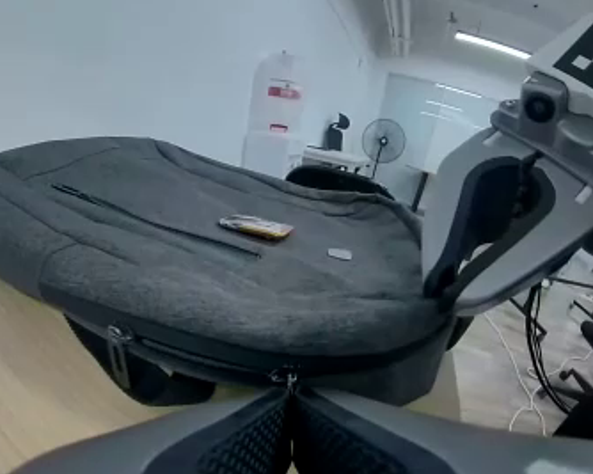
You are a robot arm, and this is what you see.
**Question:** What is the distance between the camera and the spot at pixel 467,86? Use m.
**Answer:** 3.480 meters

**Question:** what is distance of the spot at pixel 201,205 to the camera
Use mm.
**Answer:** 259 millimeters

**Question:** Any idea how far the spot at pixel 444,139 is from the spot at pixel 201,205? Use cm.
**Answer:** 448.1 centimeters

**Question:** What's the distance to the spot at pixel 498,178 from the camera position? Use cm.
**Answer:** 14.0 centimeters

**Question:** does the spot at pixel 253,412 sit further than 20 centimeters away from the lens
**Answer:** no

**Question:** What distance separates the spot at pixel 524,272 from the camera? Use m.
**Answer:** 0.101 meters

